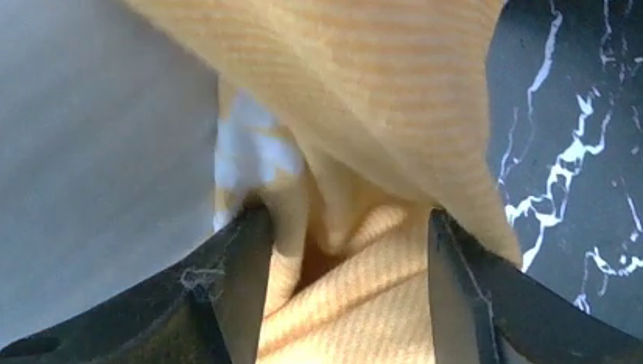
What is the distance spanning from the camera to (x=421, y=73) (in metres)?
0.12

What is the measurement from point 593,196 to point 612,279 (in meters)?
0.04

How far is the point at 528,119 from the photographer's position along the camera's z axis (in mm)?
387

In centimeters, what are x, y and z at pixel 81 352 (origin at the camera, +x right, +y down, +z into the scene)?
(-2.5, 1.8, 7.5)

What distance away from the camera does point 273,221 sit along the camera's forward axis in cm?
15.3

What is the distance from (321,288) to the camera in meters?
0.16

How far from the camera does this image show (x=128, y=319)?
0.286ft

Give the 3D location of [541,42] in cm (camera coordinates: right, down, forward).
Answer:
(12.5, -7.9, 36.9)

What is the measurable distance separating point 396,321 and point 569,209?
24.0cm

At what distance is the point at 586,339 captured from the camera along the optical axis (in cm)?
7.5

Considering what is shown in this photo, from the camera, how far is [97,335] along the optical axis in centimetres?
8.2

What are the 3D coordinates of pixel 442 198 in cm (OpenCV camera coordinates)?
(2.4, 0.3, 13.3)

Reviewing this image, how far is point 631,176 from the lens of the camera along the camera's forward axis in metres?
0.32

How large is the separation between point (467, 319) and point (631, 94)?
0.27 m

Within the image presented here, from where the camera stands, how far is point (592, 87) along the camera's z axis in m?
0.34
